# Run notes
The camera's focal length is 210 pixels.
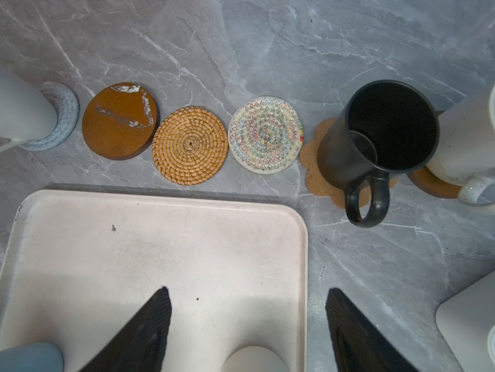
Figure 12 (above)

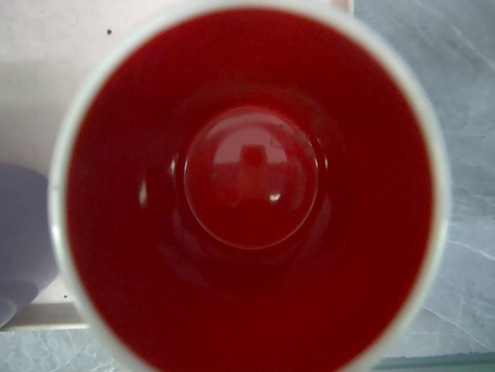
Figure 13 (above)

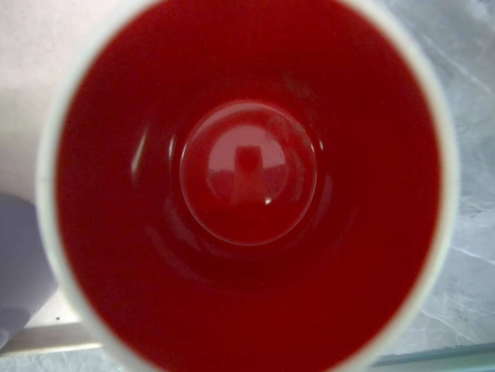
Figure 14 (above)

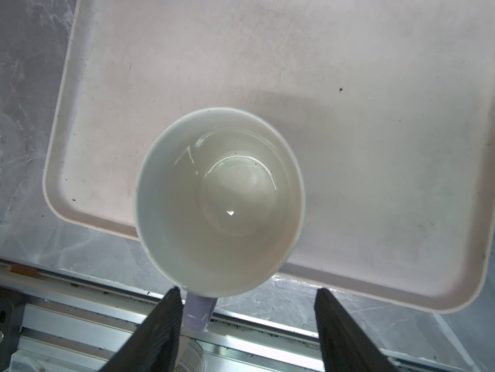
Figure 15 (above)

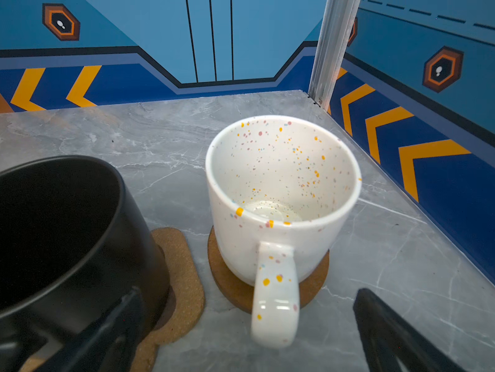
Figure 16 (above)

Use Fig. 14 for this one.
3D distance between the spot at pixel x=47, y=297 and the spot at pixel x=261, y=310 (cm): 13.7
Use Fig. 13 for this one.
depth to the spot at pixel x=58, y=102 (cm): 12.1
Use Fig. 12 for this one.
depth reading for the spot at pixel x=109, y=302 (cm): 26.7
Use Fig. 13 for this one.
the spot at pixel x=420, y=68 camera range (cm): 11.6
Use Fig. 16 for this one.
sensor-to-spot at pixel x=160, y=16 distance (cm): 33.7
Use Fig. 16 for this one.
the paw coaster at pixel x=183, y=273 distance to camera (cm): 17.7
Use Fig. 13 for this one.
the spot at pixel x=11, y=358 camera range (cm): 14.9
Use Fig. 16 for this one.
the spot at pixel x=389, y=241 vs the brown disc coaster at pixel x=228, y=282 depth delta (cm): 4.0
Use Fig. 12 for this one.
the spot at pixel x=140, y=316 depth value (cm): 7.7
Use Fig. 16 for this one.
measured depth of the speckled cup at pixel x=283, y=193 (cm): 19.6
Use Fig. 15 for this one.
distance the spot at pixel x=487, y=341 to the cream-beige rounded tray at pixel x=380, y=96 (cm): 21.1
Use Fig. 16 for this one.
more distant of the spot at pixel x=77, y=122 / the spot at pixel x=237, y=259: spot at pixel x=77, y=122
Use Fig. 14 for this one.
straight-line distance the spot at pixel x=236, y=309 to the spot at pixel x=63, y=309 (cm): 13.7
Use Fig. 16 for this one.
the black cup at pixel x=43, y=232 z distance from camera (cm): 13.7
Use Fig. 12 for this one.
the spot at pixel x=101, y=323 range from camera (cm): 26.3
